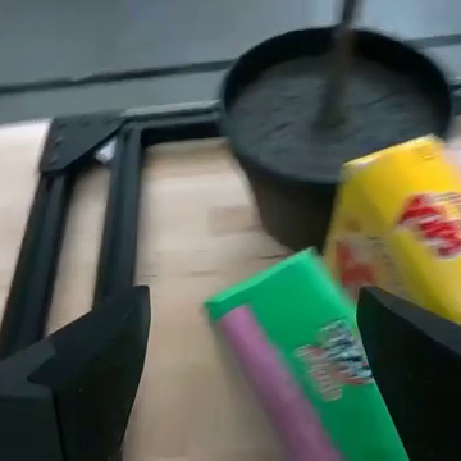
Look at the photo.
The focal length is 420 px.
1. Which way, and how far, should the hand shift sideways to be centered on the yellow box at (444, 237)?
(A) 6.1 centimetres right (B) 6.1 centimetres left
(A)
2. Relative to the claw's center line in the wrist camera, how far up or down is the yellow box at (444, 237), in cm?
0.9 centimetres up
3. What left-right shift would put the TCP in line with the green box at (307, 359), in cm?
1.5 centimetres right
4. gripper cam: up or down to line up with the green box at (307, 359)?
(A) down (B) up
(A)
